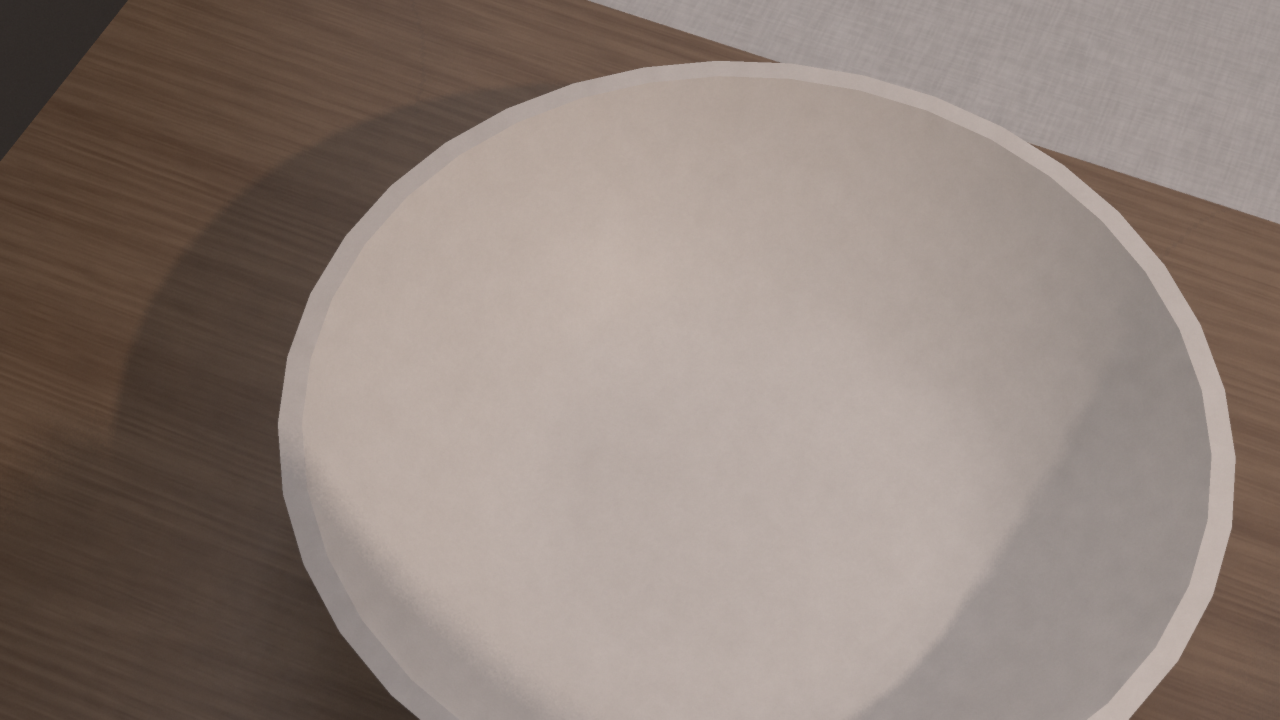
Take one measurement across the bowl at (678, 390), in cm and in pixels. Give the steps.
True size ~ 12.0 cm
Edges: (283, 390), (1224, 390)
Size in the image = 1224 - 283 = 941 px
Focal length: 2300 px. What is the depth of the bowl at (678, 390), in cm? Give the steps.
Depth = focal length * true size / size in the image = 2300 * 12.0 / 941 = 29.3 cm
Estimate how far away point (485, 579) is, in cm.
30.5
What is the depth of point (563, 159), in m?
0.33
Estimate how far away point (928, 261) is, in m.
0.33
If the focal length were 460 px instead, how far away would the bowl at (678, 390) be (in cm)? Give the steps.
Depth = focal length * true size / size in the image = 460 * 12.0 / 941 = 5.9 cm
